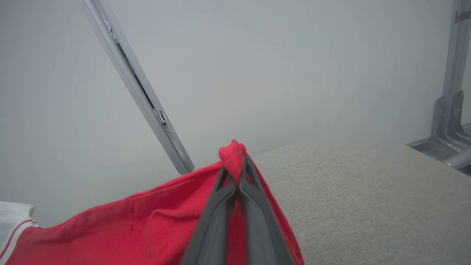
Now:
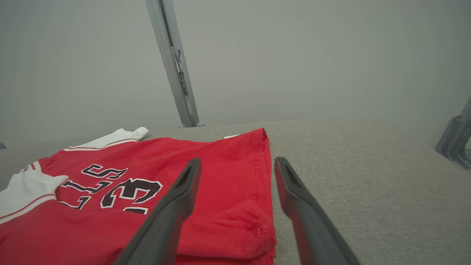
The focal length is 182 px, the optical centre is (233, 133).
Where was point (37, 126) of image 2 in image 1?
[44, 207]
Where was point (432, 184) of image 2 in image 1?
[406, 195]
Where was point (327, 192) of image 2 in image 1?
[302, 230]
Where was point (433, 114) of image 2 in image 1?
[415, 102]
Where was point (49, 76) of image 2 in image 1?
[48, 159]
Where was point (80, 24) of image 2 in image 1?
[67, 108]
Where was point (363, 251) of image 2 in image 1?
out of view
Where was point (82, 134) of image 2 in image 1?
[87, 205]
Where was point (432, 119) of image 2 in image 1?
[416, 107]
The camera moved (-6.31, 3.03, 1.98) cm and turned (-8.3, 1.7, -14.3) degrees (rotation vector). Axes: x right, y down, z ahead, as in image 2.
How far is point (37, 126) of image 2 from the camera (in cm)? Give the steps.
In image 1: (44, 207)
Lens distortion: too large to triangulate
Depth by eye ≈ 78.3 cm
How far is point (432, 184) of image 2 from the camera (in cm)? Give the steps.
In image 1: (406, 195)
Lens distortion: too large to triangulate
Depth by eye ≈ 21.3 cm
